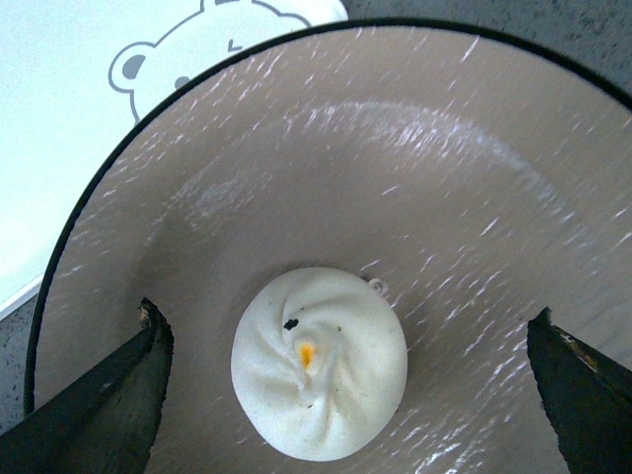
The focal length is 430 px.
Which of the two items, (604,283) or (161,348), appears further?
(604,283)

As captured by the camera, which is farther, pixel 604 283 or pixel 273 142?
pixel 273 142

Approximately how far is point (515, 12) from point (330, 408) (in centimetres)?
20.0

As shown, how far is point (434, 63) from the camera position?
148mm

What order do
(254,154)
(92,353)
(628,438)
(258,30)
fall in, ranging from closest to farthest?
(628,438), (92,353), (254,154), (258,30)

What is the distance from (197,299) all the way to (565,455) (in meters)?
0.123

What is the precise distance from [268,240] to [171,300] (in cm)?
4.3

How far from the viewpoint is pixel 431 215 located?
0.152 meters

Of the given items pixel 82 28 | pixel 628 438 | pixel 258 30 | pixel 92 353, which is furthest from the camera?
pixel 82 28

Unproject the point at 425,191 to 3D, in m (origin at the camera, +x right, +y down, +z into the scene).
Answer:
(0.039, -0.016, 0.154)

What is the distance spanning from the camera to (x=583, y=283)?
0.128 m

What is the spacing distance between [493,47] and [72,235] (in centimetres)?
16.0

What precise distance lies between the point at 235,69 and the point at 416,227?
9.0 centimetres

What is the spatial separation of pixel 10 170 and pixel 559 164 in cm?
27.7

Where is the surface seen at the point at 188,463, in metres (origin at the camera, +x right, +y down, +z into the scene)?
(-0.042, 0.075, 0.138)

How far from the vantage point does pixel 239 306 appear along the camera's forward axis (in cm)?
15.8

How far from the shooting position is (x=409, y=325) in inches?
5.64

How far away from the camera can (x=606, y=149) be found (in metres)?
0.126

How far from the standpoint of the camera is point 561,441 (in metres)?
0.088

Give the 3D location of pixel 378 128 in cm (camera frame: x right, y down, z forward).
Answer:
(2.3, -4.0, 15.8)

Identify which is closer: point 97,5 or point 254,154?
point 254,154

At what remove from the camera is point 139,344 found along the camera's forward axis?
0.277 ft

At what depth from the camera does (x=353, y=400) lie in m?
0.115
